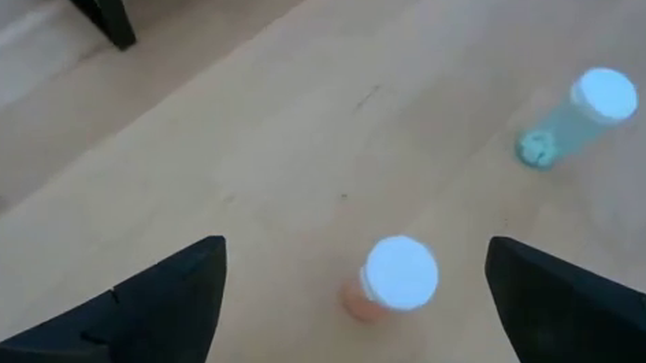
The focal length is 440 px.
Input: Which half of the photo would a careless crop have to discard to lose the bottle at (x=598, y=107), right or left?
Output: right
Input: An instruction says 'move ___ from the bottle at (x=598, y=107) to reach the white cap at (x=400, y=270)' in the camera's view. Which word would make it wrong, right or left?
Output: right
